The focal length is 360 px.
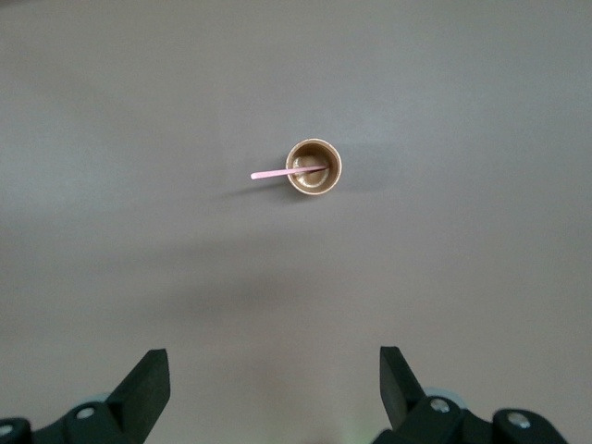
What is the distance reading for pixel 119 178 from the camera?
648 millimetres

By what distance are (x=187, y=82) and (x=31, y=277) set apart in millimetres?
472

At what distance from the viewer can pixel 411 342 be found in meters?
0.67

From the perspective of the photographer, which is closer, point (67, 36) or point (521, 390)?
point (67, 36)

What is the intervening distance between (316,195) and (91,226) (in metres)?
0.42

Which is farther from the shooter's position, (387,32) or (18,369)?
(18,369)

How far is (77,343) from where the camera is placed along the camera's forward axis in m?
0.69

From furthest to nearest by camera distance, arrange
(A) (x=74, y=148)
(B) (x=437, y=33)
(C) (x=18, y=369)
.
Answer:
1. (C) (x=18, y=369)
2. (A) (x=74, y=148)
3. (B) (x=437, y=33)

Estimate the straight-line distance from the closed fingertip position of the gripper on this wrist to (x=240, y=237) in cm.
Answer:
50.2

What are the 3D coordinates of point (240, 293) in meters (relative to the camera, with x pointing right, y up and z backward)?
(-0.109, -0.131, -0.670)

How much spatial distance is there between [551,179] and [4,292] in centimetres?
103.6

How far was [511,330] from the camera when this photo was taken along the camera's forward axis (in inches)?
26.18

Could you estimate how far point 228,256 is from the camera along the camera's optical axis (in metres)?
0.66

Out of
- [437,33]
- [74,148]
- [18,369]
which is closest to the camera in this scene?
[437,33]

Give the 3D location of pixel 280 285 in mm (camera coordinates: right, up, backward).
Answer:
(-33, -115, -666)

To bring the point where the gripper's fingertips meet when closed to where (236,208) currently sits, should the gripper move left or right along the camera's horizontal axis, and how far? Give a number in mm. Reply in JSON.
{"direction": "left", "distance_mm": 101}

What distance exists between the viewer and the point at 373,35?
0.60 m

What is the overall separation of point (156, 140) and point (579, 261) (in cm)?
79.4

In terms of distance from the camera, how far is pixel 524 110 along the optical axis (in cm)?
61.2

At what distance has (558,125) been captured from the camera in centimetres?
61.3

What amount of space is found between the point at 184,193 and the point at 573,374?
80.3 cm

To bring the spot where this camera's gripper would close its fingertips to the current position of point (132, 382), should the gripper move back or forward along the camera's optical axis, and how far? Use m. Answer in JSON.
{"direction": "back", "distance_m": 0.041}

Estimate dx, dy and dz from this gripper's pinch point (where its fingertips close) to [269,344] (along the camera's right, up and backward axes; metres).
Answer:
(-0.044, -0.171, -0.518)

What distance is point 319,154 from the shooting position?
588 millimetres

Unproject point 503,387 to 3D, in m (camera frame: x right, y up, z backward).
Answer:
(0.394, -0.314, -0.680)

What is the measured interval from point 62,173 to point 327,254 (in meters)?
0.51
